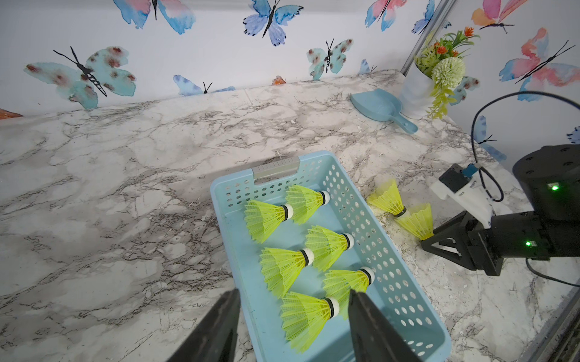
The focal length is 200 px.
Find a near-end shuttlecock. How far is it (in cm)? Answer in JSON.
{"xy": [282, 263], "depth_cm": 28.1}
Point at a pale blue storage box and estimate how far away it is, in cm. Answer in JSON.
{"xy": [315, 170], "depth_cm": 36.6}
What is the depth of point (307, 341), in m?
0.258
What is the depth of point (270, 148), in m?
0.446
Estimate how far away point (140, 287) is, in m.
0.276
